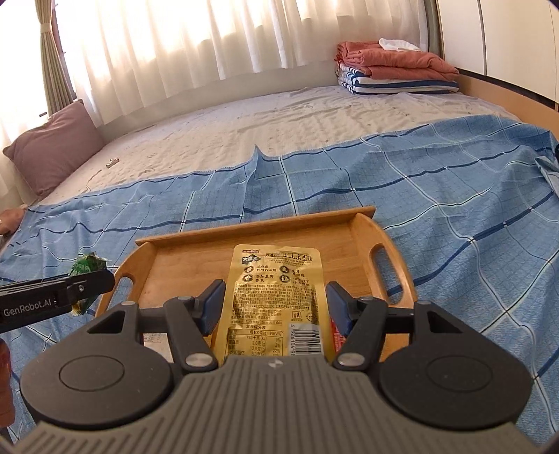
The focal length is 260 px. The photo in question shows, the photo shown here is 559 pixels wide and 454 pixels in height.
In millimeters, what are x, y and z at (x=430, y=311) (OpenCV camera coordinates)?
(54, 31, 76)

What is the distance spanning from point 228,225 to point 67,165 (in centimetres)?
133.6

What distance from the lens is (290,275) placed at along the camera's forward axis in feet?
0.489

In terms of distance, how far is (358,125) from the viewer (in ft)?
2.263

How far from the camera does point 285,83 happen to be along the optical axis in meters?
1.305

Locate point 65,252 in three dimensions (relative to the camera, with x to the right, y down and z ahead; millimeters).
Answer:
(-479, 68, 447)

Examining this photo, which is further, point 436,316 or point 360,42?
point 360,42

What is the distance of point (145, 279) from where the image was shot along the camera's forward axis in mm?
335

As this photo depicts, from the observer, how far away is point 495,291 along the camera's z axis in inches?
8.37

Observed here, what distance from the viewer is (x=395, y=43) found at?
1.008m

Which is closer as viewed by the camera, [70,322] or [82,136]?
[70,322]

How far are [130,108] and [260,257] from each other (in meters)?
1.616

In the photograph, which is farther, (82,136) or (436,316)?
(82,136)

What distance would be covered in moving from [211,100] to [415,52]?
1108 mm

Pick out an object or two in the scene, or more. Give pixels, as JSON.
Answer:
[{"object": "mauve pillow", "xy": [52, 147]}]

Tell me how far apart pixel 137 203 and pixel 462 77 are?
142.8 cm

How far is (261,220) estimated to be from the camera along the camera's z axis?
0.399 metres

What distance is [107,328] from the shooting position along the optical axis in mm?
68
